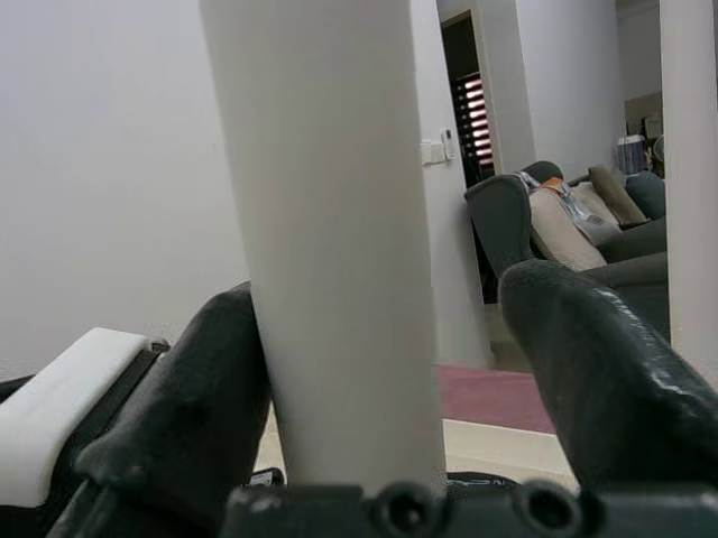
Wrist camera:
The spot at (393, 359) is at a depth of 7.3cm.
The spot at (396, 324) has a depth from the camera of 7.2cm.
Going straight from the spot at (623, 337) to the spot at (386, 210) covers 3.9cm.
